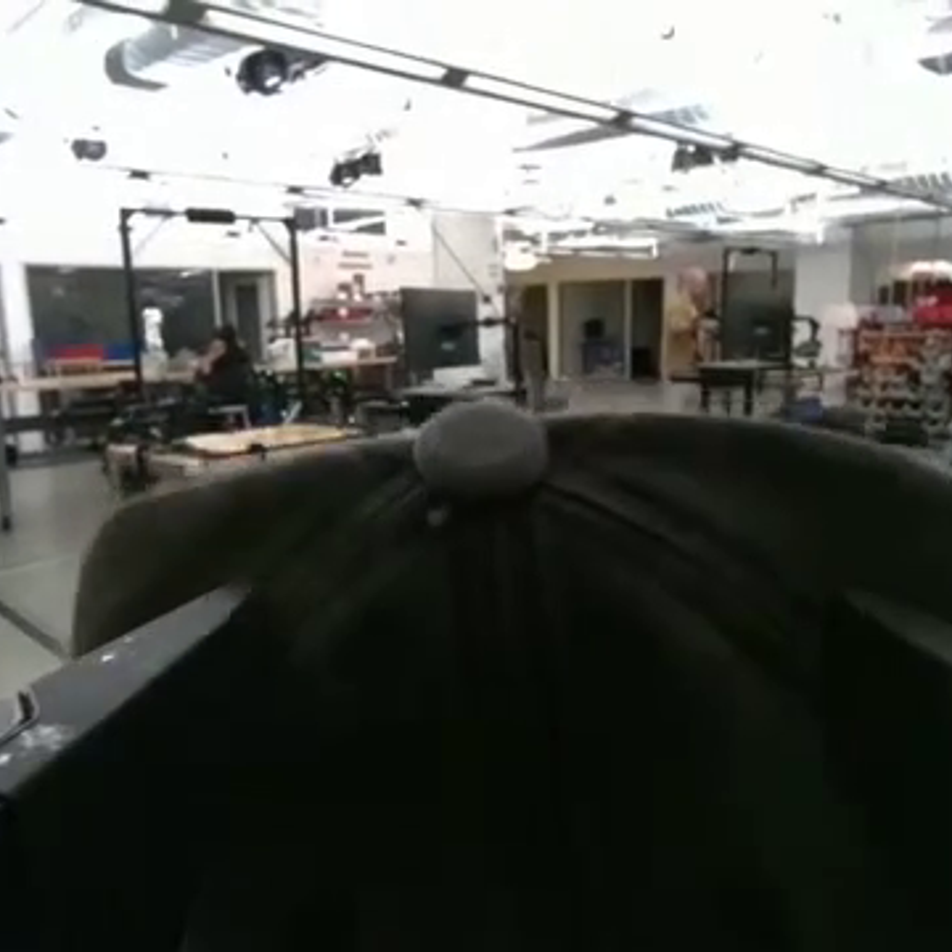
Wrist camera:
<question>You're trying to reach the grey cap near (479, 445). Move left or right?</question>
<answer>left</answer>
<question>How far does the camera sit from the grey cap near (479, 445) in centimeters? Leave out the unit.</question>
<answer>10.3</answer>
